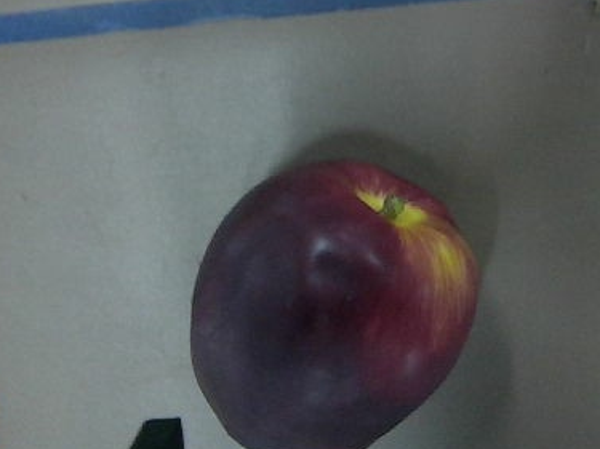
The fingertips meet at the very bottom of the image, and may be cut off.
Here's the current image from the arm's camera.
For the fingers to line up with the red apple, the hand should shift 1.7 cm to the left.
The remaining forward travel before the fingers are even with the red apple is 3.1 cm.
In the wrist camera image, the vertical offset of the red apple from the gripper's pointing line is 1.2 cm up.
